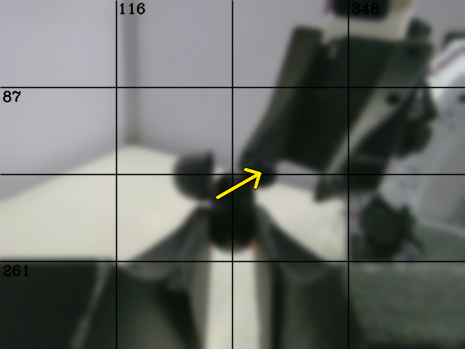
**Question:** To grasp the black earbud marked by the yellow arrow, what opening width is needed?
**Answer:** It's about 17 millimetres across.

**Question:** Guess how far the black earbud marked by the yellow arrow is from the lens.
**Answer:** Estimated at 140 millimetres.

